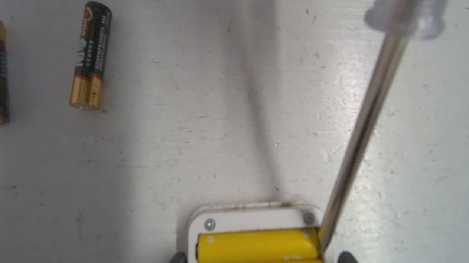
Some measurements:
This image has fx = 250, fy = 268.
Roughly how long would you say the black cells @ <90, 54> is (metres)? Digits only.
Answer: 0.044
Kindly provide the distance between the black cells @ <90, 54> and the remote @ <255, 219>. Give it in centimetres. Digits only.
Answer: 9.1
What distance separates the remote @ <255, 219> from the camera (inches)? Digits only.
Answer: 3.6
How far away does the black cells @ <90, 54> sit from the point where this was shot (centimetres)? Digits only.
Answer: 10.2
